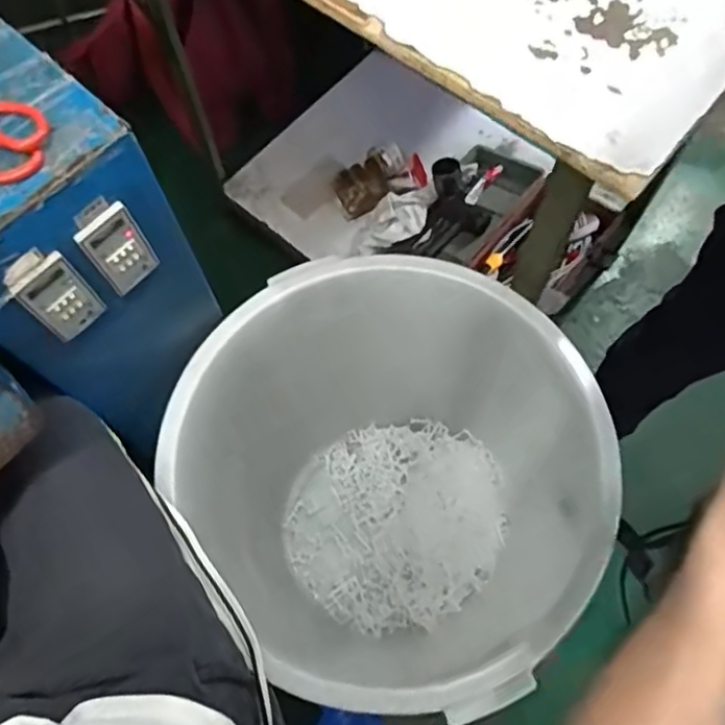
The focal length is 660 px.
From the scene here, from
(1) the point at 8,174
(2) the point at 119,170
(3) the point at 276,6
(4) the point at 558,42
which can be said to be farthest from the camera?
(3) the point at 276,6

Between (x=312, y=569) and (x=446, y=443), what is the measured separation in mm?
345

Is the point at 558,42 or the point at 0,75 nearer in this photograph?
the point at 0,75

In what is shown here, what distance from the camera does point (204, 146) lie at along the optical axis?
1.396 metres

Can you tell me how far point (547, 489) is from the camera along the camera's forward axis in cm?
100.4

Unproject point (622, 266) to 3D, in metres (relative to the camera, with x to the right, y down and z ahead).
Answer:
(0.570, -0.210, 1.446)

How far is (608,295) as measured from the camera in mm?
1408

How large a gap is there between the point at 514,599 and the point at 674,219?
907 mm

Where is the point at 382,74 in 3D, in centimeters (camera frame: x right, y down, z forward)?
(4.1, -59.0, 135.8)

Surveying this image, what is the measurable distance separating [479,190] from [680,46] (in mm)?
743

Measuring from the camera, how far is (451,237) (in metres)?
1.259

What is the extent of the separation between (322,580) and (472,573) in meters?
0.285

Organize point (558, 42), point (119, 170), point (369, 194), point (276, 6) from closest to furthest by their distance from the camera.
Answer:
1. point (119, 170)
2. point (558, 42)
3. point (369, 194)
4. point (276, 6)

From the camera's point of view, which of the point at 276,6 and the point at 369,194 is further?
the point at 276,6

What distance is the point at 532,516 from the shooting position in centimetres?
101.6

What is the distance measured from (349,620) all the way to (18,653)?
0.665 m

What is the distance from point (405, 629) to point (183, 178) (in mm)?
1022

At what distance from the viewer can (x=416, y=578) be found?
110.7cm

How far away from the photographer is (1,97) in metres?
0.520

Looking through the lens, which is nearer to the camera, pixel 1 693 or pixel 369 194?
pixel 1 693

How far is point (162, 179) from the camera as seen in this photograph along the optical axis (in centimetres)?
142.2

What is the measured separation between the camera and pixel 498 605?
40.11 inches

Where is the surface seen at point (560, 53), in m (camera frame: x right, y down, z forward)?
(0.175, -0.273, 0.587)
